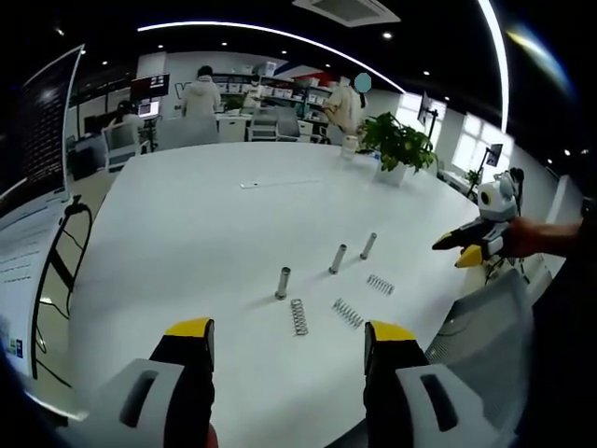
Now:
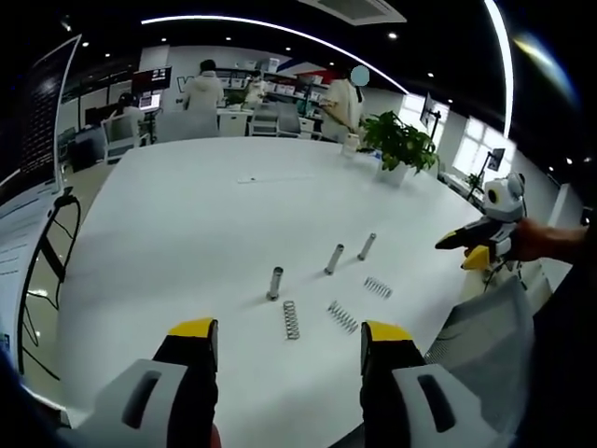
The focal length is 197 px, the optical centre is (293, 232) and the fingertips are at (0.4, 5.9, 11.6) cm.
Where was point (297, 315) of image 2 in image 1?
[304, 313]
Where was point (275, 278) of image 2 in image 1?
[283, 278]
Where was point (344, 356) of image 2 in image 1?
[349, 352]
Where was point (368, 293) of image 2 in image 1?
[371, 290]
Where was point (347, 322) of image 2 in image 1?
[352, 318]
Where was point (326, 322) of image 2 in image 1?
[331, 318]
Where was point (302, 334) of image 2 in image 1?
[310, 330]
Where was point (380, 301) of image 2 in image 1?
[382, 297]
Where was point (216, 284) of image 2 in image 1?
[224, 286]
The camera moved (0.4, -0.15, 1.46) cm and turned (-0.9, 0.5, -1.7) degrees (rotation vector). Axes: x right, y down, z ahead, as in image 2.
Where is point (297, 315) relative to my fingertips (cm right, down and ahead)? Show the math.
Same point in image 1: (304, 313)
Lens distortion: small
Corrected for the turn = (304, 313) rotated by (0.9, -0.5, 1.7) degrees = (300, 310)
Parallax in y = 310 − 315 = -5 px, too small to triangulate
Depth ≈ 25.1 cm
Right of the camera ≈ 0.5 cm
Down from the camera ≈ 11.3 cm
Offset = (right, down, depth) − fingertips = (0.5, 11.3, 25.1) − (0.4, 5.9, 11.6) = (0.1, 5.4, 13.5) cm
Is that point where the fingertips would close? no
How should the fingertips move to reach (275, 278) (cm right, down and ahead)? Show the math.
Same point in image 1: (283, 278)
Lens distortion: small
Corrected for the turn = (283, 278) rotated by (0.9, -0.5, 1.7) degrees = (280, 274)
Parallax in x = 280 − 275 = 5 px, too small to triangulate
Depth ≈ 23.4 cm
Right of the camera = (x − centre x) × depth ÷ focal length = (275 − 293) × 23.4 ÷ 197 = -2.1 cm
Down from the camera = (y − centre y) × depth ÷ focal length = (278 − 232) × 23.4 ÷ 197 = 5.5 cm
Offset = (right, down, depth) − fingertips = (-2.1, 5.5, 23.4) − (0.4, 5.9, 11.6) = (-2.5, -0.4, 11.8) cm
Is that point where the fingertips would close? no
